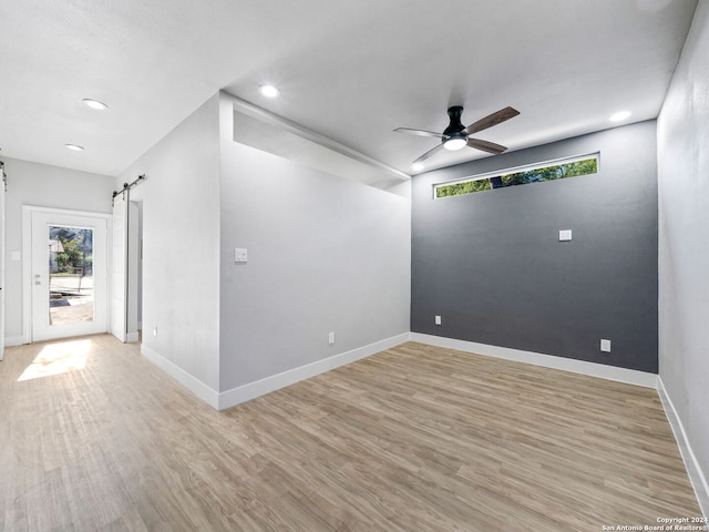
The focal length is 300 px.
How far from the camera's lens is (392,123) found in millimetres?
3258

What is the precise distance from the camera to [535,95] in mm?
2723

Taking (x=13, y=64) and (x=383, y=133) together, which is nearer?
(x=13, y=64)

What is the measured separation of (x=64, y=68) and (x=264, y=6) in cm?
185

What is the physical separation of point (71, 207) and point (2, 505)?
15.9ft

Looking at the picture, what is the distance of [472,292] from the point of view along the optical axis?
4398 mm

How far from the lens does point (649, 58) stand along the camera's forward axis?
2.20 m

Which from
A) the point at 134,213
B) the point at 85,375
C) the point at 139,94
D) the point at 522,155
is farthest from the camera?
the point at 134,213

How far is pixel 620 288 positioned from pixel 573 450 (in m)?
2.16

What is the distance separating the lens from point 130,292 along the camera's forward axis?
4750 millimetres

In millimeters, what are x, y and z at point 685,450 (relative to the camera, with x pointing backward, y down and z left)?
(-1941, 1201, -2154)

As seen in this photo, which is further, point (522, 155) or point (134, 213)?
point (134, 213)

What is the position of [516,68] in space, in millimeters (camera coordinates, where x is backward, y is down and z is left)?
(-2342, -1553, -1275)

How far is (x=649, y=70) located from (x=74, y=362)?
6581 millimetres

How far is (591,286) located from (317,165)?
3900mm

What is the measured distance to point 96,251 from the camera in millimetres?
5164

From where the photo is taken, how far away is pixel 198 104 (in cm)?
287

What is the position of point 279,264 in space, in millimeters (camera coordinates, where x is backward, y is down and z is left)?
(-3115, -17, 781)

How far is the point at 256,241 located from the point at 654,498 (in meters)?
3.25

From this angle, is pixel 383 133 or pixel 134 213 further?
pixel 134 213

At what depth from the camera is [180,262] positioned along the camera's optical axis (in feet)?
10.6

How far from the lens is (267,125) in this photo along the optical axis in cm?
324

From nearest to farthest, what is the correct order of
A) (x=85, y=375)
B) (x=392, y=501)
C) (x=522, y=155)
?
(x=392, y=501)
(x=85, y=375)
(x=522, y=155)
